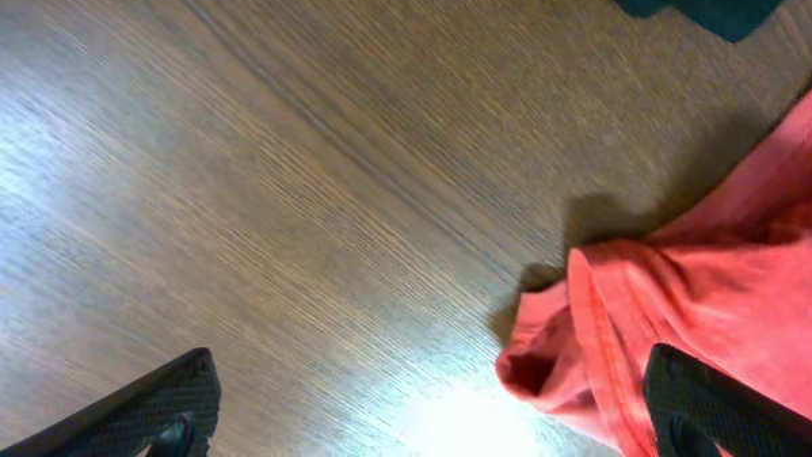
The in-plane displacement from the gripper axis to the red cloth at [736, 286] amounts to 133 mm right and 41 mm down.
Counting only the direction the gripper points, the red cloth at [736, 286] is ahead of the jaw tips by 88 mm.
